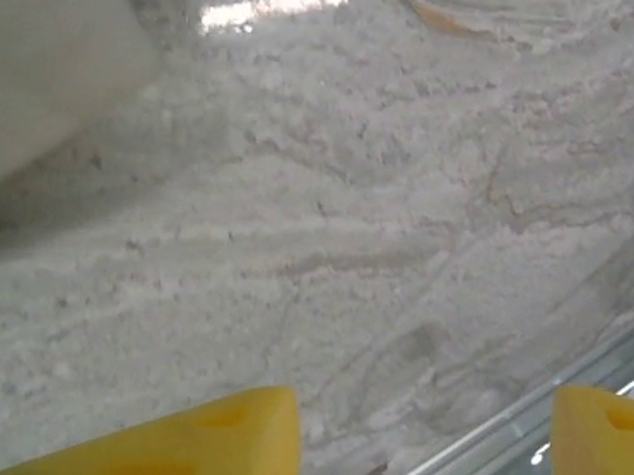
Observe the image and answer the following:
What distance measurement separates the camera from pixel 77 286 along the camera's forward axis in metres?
0.11

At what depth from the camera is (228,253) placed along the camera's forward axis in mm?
127

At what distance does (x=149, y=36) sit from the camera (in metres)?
0.09

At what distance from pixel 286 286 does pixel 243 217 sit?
0.02 meters

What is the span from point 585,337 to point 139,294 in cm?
21.0

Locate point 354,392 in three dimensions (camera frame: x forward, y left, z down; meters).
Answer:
(0.188, -0.011, 0.042)

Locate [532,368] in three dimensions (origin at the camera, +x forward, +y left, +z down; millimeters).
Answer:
(259, -84, 51)

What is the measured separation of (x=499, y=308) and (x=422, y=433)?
56mm

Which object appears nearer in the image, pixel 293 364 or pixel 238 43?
pixel 238 43

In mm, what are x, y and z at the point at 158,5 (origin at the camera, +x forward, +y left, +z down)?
(89, 21, -31)

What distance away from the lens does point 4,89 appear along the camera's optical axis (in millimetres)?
87

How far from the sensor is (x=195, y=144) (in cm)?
10.7

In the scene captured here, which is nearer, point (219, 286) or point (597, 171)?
point (219, 286)

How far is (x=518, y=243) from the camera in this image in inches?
7.37

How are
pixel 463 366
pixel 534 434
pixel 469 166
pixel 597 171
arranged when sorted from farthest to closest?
1. pixel 534 434
2. pixel 463 366
3. pixel 597 171
4. pixel 469 166

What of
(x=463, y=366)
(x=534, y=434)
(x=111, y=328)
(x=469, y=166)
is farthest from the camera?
(x=534, y=434)

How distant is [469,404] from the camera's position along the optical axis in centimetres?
24.3

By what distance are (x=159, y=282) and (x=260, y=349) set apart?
0.119 feet

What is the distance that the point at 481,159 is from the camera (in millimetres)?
151

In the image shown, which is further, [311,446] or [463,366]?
[463,366]

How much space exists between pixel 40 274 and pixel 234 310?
0.133 feet

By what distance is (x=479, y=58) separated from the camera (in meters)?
0.13

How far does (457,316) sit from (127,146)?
0.396 ft
